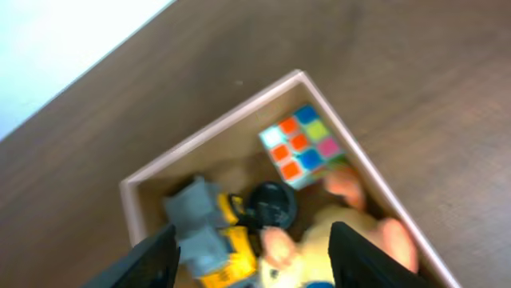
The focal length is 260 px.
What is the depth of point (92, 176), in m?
0.398
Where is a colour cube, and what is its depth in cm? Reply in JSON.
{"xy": [300, 144], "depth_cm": 23.4}
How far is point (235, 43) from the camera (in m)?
0.385
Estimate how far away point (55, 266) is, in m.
0.365
